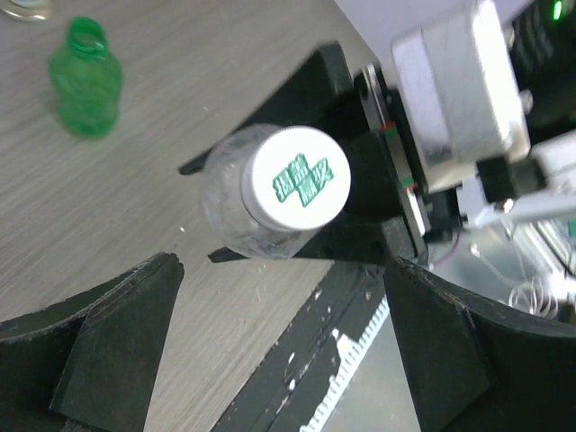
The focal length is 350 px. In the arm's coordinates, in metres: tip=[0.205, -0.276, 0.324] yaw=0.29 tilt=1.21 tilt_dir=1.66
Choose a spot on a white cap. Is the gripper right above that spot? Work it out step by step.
White cap: pixel (300, 177)
Where the gripper would land: (159, 299)
Error right in the picture ~ -0.017 m (as if seen from straight overhead; perspective puts the point's pixel right of the landing spot)
Error up in the picture ~ 0.018 m
Picture right, in the arm's axes = (cos(yaw), sin(yaw)) = (cos(0.29), sin(0.29)) = (0.958, 0.286)
Picture up, in the arm's axes = (-sin(yaw), cos(yaw)) = (-0.286, 0.958)
Move = error right * picture right + error up * picture up = -0.017 * (0.958, 0.286) + 0.018 * (-0.286, 0.958) = (-0.021, 0.012) m
New position = tip + move = (0.205, -0.276) + (-0.021, 0.012) = (0.184, -0.264) m
Distance to move = sqrt((-0.021)**2 + 0.012**2) = 0.024 m
Lined up (within 0.02 m)? 0.024 >= 0.02, so no
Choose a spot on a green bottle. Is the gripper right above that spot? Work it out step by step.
Green bottle: pixel (85, 76)
Where the gripper would land: (159, 299)
Error right in the picture ~ -0.099 m
Error up in the picture ~ 0.180 m
Picture right, in the arm's axes = (cos(yaw), sin(yaw)) = (cos(0.29), sin(0.29)) = (0.958, 0.286)
Picture up, in the arm's axes = (-sin(yaw), cos(yaw)) = (-0.286, 0.958)
Move = error right * picture right + error up * picture up = -0.099 * (0.958, 0.286) + 0.180 * (-0.286, 0.958) = (-0.146, 0.144) m
New position = tip + move = (0.205, -0.276) + (-0.146, 0.144) = (0.059, -0.132) m
Distance to move = sqrt((-0.146)**2 + 0.144**2) = 0.205 m
Lined up (within 0.02 m)? 0.205 >= 0.02, so no
